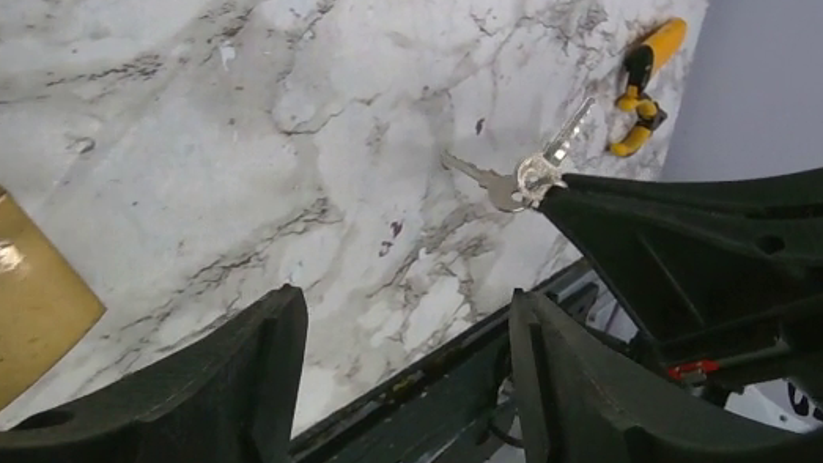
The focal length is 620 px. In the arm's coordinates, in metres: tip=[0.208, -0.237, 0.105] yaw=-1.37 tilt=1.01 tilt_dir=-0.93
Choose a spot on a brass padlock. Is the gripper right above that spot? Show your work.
Brass padlock: at (8, 306)
Spot straight below the gripper: (175, 206)
Error right in the image ~ -0.057 m
Error up in the image ~ 0.001 m
Image right, in the arm's axes = (cos(yaw), sin(yaw)) = (cos(-1.37), sin(-1.37)) = (0.199, -0.980)
Image up, in the arm's axes = (-sin(yaw), cos(yaw)) = (0.980, 0.199)
Move = error right * image right + error up * image up = -0.057 * (0.199, -0.980) + 0.001 * (0.980, 0.199) = (-0.010, 0.056) m
Target = tip + move = (0.208, -0.237) + (-0.010, 0.056) = (0.198, -0.181) m
Length of the move = sqrt((-0.010)**2 + 0.056**2) = 0.057 m
Lined up (within 0.02 m)? 0.057 >= 0.02, so no
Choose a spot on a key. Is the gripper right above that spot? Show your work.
Key: at (512, 202)
Spot straight below the gripper: (175, 206)
Error right in the image ~ 0.102 m
Error up in the image ~ -0.022 m
Image right, in the arm's axes = (cos(yaw), sin(yaw)) = (cos(-1.37), sin(-1.37)) = (0.199, -0.980)
Image up, in the arm's axes = (-sin(yaw), cos(yaw)) = (0.980, 0.199)
Move = error right * image right + error up * image up = 0.102 * (0.199, -0.980) + (-0.022) * (0.980, 0.199) = (-0.001, -0.104) m
Target = tip + move = (0.208, -0.237) + (-0.001, -0.104) = (0.207, -0.341) m
Length of the move = sqrt((-0.001)**2 + (-0.104)**2) = 0.104 m
Lined up (within 0.02 m)? 0.104 >= 0.02, so no
